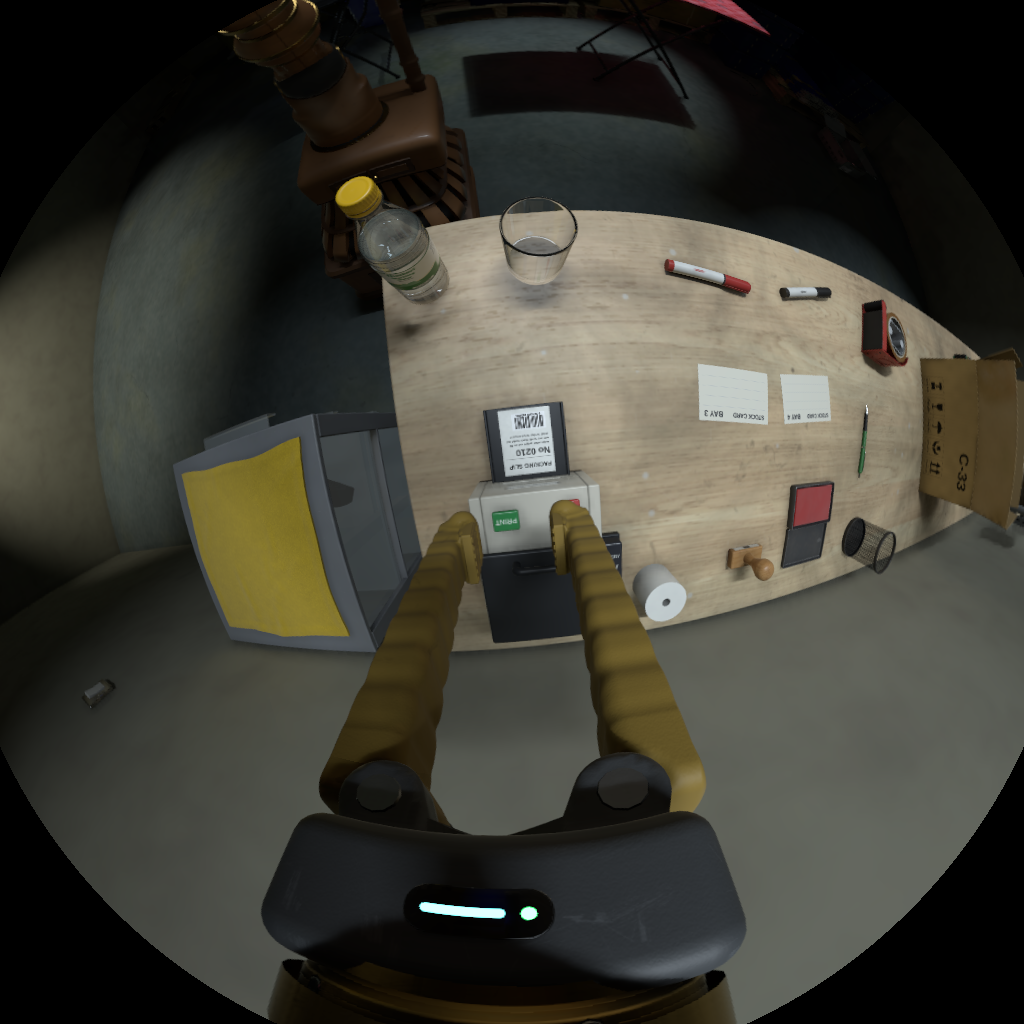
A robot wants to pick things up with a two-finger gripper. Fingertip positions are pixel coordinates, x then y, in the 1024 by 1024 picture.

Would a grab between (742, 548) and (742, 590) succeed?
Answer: No

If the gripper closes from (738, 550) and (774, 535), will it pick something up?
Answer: No

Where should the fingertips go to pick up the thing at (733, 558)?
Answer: [[740, 580], [770, 546]]

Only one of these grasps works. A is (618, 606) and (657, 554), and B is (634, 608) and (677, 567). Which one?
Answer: B

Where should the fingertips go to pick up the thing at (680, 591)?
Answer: [[635, 608], [680, 572]]

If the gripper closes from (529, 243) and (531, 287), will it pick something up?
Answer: Yes

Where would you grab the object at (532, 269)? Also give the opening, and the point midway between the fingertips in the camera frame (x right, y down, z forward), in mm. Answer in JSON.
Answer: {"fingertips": [[496, 257], [574, 261]], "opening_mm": 84, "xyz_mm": [25, -270, 291]}

